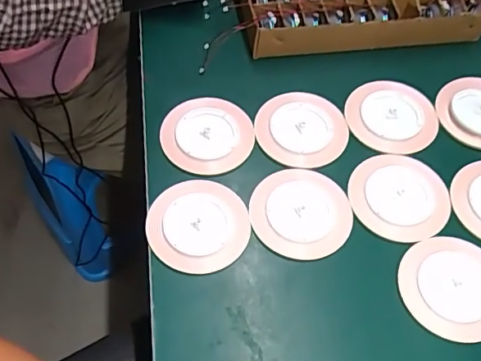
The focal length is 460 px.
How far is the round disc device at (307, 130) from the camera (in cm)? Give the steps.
Edge pixels: (254, 131), (349, 131)
Real size ~ 10.4 cm
Size in the image = 349 - 254 = 95 px
Distance = focal length * real size / size in the image = 460 * 10.4 / 95 = 50.4 cm
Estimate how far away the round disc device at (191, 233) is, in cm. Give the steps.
Edge pixels: (145, 228), (251, 229)
Real size ~ 10.5 cm
Size in the image = sqrt((251 - 145)**2 + (229 - 228)**2) = 106 px
Distance = focal length * real size / size in the image = 460 * 10.5 / 106 = 45.6 cm
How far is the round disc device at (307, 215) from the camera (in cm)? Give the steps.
Edge pixels: (249, 215), (352, 215)
Real size ~ 10.3 cm
Size in the image = 352 - 249 = 103 px
Distance = focal length * real size / size in the image = 460 * 10.3 / 103 = 46.0 cm
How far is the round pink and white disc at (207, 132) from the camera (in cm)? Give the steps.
Edge pixels: (159, 138), (255, 138)
Real size ~ 10.6 cm
Size in the image = 255 - 159 = 96 px
Distance = focal length * real size / size in the image = 460 * 10.6 / 96 = 50.8 cm
